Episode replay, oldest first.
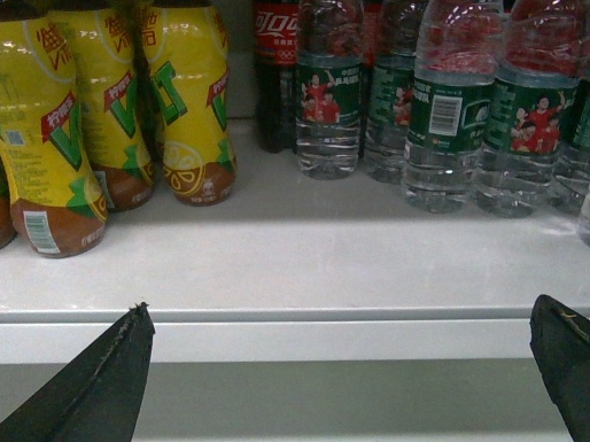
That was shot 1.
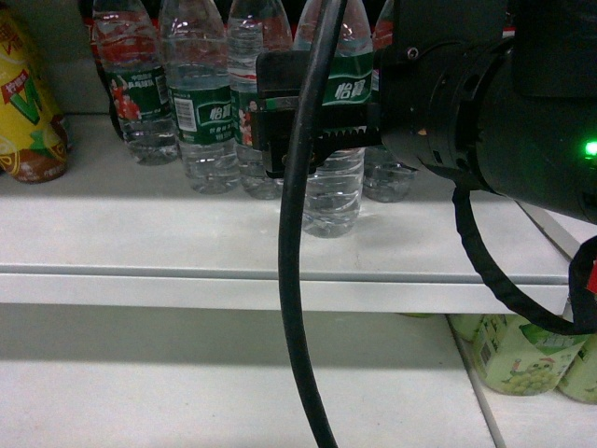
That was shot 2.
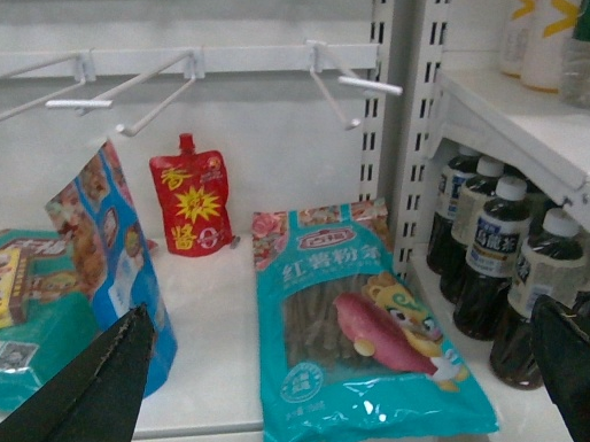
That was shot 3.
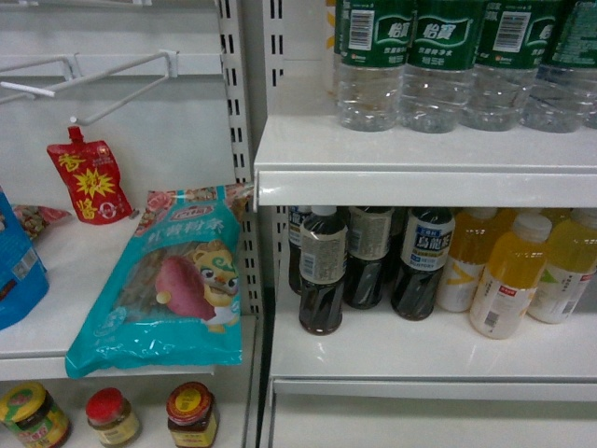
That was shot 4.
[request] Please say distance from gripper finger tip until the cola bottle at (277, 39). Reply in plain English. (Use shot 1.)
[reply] Estimated at 41.1 cm.
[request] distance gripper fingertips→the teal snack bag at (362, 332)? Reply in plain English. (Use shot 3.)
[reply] Close to 37.2 cm.
